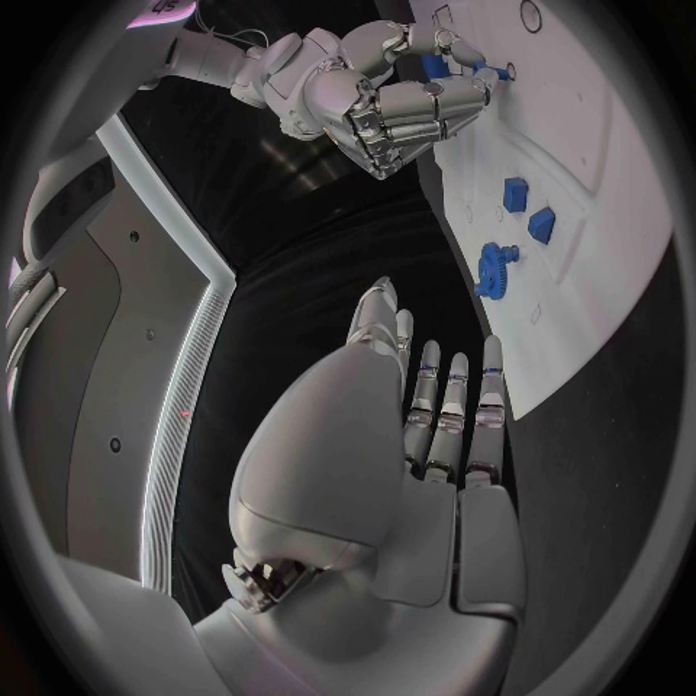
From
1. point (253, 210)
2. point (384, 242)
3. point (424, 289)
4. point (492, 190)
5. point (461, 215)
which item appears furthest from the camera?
point (253, 210)

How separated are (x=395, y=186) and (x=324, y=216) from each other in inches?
19.86

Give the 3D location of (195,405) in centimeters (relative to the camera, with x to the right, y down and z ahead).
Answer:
(-116.6, 32.9, 120.1)

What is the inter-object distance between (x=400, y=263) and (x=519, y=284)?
2.423ft

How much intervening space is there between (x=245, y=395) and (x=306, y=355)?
15.61 inches

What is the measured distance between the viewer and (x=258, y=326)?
3.661 feet

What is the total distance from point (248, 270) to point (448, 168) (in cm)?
167.6

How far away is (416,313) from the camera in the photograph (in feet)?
2.305

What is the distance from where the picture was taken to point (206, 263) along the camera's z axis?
1238mm

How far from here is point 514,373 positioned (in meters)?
0.198

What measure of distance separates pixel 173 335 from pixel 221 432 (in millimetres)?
739

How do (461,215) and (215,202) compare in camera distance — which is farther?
(215,202)

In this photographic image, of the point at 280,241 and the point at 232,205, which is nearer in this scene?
the point at 232,205

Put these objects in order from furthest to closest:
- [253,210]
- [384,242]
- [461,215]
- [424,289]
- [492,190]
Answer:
[253,210] → [384,242] → [424,289] → [461,215] → [492,190]

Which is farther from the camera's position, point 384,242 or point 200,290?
point 200,290

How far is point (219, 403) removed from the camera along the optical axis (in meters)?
1.020

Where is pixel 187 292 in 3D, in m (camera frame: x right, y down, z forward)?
(-1.197, -0.348, 1.147)

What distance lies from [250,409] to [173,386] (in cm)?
81.8

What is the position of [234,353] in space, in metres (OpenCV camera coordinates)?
(-0.738, 0.011, 1.138)

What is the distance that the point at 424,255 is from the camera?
2.635 feet

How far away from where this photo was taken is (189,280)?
114.0cm

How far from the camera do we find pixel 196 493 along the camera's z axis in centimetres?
86.1

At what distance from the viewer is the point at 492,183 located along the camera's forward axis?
0.150 meters
